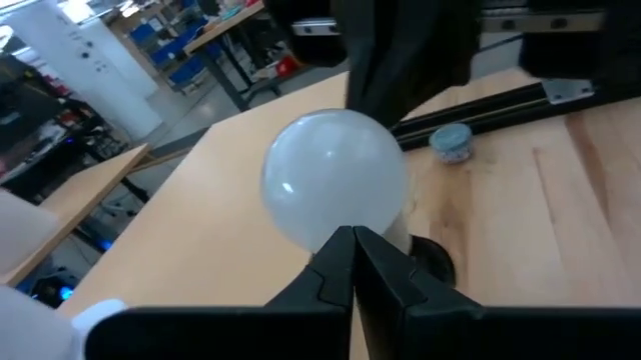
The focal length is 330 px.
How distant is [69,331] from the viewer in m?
0.570

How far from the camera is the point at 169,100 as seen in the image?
208.95 inches

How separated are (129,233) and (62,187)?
1.116 metres

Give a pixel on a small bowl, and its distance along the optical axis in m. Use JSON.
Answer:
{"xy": [450, 142], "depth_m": 0.483}

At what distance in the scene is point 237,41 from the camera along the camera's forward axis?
299.6cm

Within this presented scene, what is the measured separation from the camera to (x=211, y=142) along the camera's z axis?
1.151 metres

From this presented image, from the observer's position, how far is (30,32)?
146.94 inches

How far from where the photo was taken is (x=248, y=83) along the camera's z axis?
10.655 ft

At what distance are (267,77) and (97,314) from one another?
251.6 centimetres

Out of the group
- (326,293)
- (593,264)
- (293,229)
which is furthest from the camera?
(593,264)

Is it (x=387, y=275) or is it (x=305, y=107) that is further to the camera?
(x=305, y=107)

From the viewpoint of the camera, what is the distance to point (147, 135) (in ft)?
15.658

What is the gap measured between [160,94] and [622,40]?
6.006 m

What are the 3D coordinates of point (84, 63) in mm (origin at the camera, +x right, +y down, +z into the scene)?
(-3104, -1554, 4169)

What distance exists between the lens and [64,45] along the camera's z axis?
13.147ft

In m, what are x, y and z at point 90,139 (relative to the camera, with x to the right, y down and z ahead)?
(-1.555, -0.290, 2.145)

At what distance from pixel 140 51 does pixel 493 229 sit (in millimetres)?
6192

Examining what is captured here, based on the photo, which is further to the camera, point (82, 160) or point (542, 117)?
point (82, 160)
